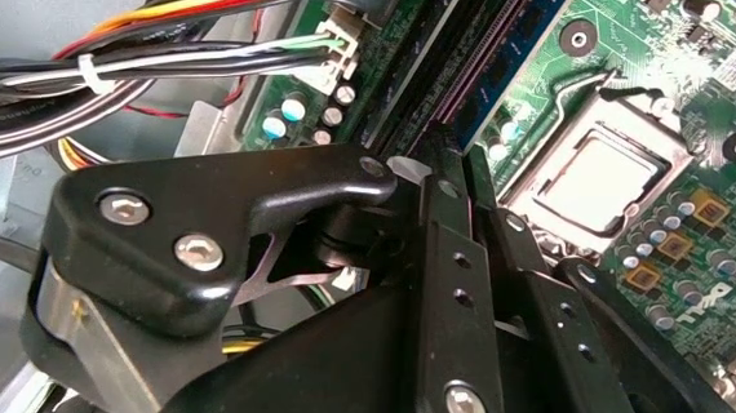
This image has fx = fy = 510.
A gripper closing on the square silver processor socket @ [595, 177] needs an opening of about 5.5 centimetres.
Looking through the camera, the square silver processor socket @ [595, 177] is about 18.3 centimetres away.
